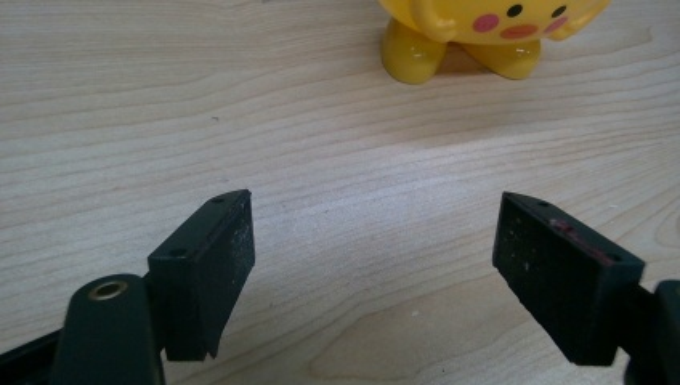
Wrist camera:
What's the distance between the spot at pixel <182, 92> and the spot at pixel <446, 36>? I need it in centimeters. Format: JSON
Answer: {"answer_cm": 11.6}
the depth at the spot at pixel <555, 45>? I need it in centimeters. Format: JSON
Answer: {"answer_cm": 21.3}
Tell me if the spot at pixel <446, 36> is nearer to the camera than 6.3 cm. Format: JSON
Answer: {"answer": false}
